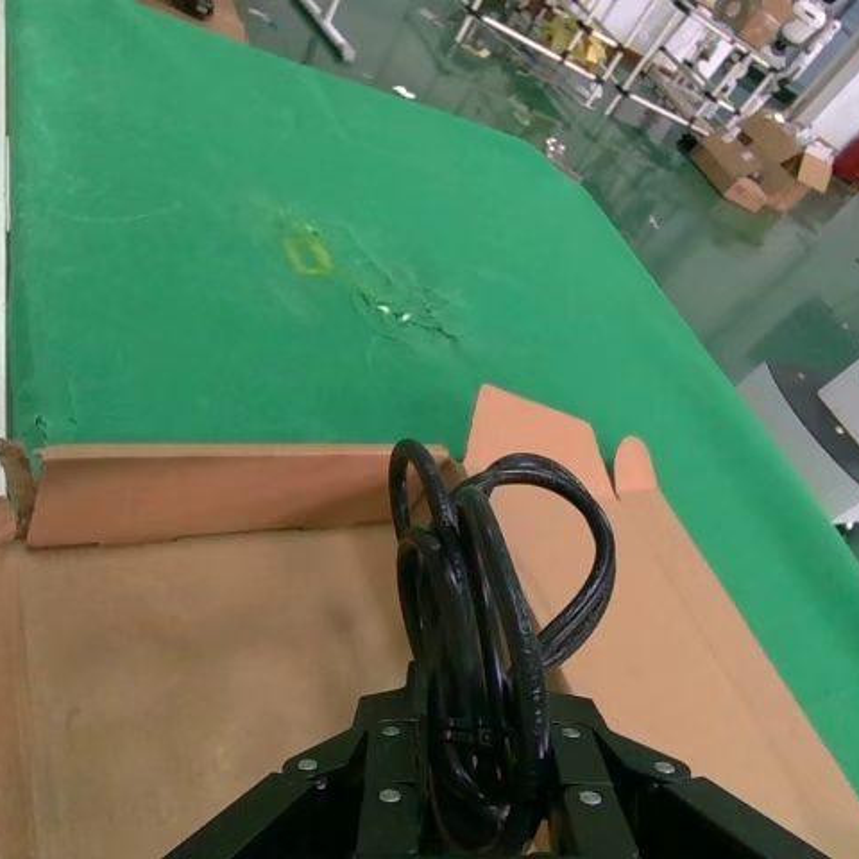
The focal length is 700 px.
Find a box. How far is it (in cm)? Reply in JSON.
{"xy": [729, 165], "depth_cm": 431.1}
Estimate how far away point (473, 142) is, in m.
0.74
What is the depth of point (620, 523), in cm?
44.4
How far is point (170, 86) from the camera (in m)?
0.52
